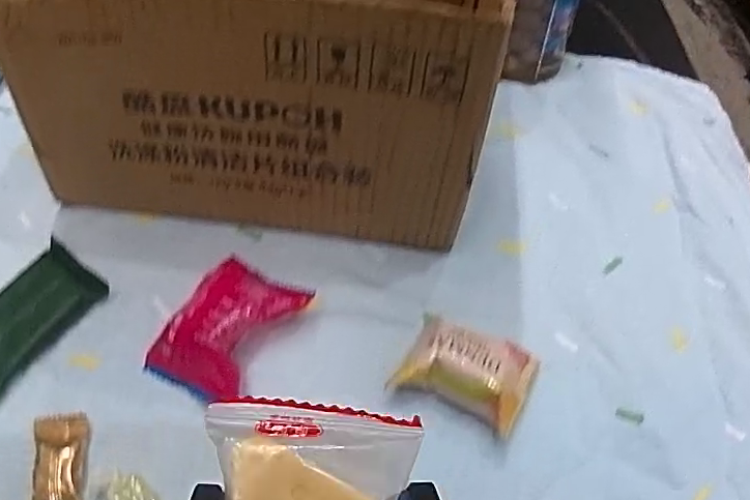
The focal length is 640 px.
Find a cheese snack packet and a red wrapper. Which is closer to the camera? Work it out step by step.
Cheese snack packet: at (312, 478), depth: about 11.6 cm
Red wrapper: at (191, 352), depth: about 28.7 cm
Comparison: 11.6 < 28.7
Closer: cheese snack packet
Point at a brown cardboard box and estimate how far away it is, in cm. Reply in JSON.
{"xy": [289, 54], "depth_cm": 23.8}
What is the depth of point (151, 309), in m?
0.321
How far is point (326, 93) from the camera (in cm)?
25.3
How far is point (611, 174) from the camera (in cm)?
37.0
